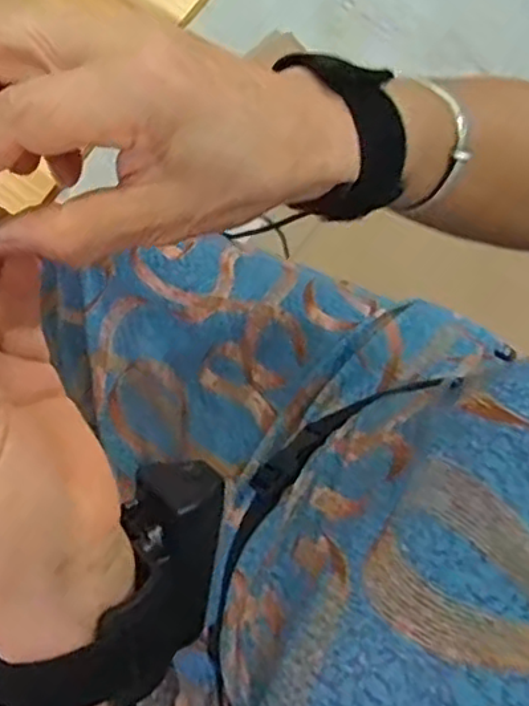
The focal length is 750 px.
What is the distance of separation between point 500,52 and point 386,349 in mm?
1006

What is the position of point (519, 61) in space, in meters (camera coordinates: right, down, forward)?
(0.450, -0.532, 1.351)

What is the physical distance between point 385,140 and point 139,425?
0.400 meters

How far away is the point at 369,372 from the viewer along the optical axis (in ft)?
1.771

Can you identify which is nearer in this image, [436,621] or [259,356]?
[436,621]

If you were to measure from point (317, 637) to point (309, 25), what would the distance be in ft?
4.048

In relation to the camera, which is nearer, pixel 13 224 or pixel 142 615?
pixel 13 224

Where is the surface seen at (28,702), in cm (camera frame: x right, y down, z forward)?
(-7.8, 10.9, 25.2)

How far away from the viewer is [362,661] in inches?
10.40

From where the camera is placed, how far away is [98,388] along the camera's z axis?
648mm

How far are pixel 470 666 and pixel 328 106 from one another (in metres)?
0.177

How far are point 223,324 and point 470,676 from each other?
0.403 m

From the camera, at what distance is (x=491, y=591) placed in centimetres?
25.5

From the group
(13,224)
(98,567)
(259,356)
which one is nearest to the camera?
(13,224)

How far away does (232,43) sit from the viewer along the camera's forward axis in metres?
1.295

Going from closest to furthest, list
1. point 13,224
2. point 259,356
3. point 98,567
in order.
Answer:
point 13,224 → point 98,567 → point 259,356

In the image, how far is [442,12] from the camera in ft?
4.278

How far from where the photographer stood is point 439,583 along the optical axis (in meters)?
0.269

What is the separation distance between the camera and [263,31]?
1292mm

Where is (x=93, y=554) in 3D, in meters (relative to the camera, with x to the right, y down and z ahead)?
(-0.059, 0.064, 0.256)

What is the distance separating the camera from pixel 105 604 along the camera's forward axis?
0.848 ft

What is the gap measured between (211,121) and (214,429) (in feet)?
1.300
